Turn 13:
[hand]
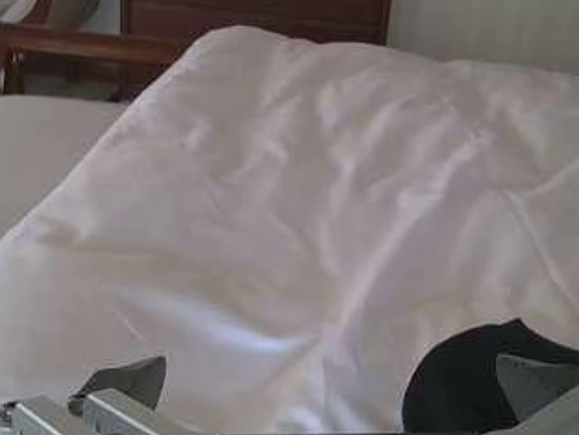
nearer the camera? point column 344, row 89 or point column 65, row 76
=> Point column 344, row 89
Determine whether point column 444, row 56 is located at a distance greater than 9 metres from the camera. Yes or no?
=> No
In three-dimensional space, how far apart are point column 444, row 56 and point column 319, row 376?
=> 3.31 metres
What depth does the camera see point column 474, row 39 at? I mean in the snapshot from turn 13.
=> 3.56 metres
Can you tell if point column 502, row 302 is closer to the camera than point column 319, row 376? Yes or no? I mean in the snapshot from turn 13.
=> No
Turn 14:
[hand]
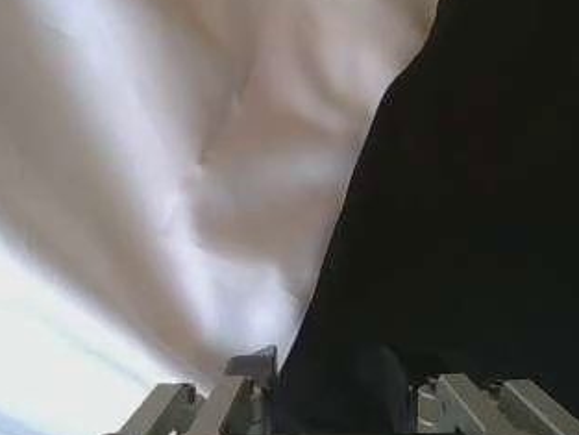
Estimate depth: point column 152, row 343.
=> 0.23 metres
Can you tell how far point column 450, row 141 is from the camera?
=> 0.28 metres
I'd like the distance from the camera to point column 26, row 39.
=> 0.24 metres
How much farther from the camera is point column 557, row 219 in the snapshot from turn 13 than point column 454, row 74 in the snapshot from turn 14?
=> 0.47 metres
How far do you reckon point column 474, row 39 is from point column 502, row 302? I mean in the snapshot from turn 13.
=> 3.19 metres
